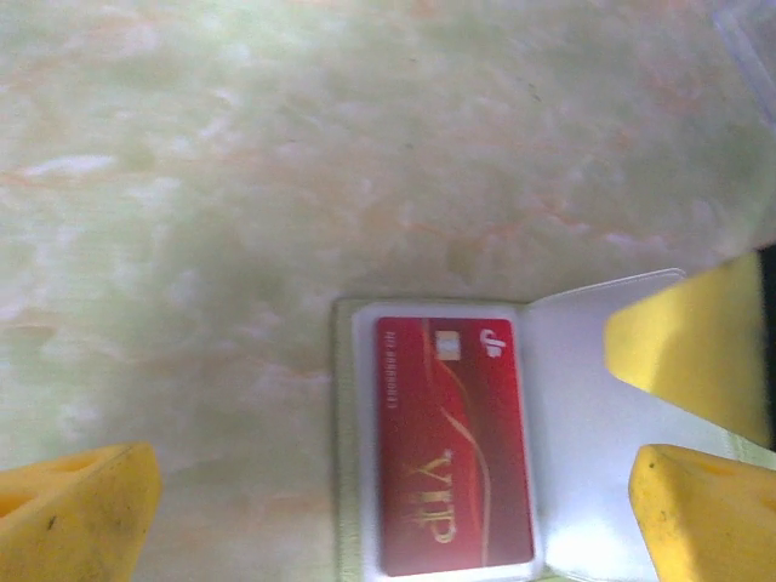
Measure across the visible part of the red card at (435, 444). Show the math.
True span ≈ 5.3 cm
Opposite edges: (379, 446), (522, 443)
Apparent span = sqrt((522 - 379)^2 + (446 - 443)^2) = 143 px
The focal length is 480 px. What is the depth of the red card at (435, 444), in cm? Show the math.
Depth = focal length * true span / apparent span = 480 * 5.3 / 143 = 17.8 cm
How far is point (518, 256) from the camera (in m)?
0.211
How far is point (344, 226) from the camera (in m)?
0.195
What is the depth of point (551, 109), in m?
0.240
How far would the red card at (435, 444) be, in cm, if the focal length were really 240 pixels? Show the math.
Depth = focal length * true span / apparent span = 240 * 5.3 / 143 = 8.9 cm
